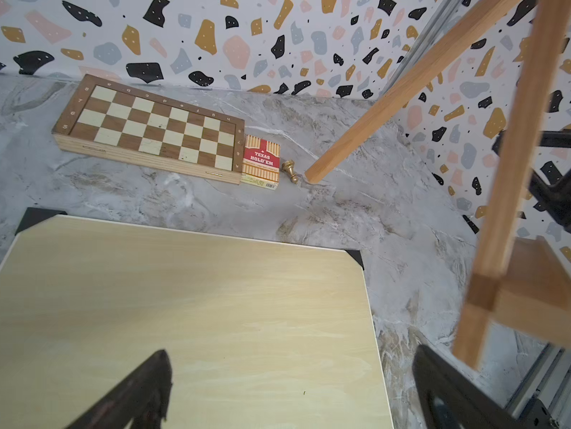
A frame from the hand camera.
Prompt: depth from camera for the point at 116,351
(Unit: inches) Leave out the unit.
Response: 9.8

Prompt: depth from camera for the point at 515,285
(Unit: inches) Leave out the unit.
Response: 4.7

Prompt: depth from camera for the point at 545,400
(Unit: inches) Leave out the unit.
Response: 16.1

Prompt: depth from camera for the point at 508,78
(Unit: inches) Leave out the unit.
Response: 20.9

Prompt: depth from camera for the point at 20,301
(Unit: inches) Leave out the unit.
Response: 9.6

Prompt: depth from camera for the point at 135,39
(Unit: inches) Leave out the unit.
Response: 16.4

